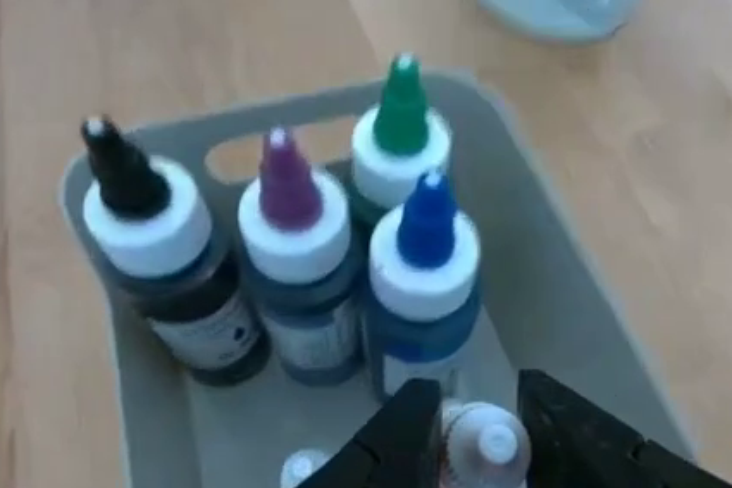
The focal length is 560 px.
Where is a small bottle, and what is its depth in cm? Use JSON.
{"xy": [167, 250], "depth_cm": 13.6}
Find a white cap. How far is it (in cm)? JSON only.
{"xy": [488, 450], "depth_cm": 8.8}
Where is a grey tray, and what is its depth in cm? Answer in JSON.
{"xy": [209, 437], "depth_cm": 20.7}
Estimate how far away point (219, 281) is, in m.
0.155
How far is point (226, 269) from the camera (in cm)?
15.5
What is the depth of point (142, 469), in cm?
15.2
